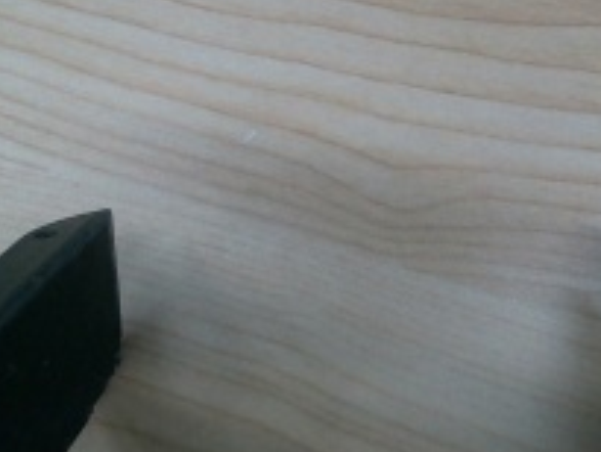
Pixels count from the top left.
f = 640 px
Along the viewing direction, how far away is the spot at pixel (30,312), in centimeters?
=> Approx. 7 cm.
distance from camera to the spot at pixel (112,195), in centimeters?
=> Approx. 12 cm.
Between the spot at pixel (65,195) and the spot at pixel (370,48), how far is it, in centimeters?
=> Approx. 7 cm.
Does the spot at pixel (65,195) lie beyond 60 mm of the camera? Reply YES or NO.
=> YES.
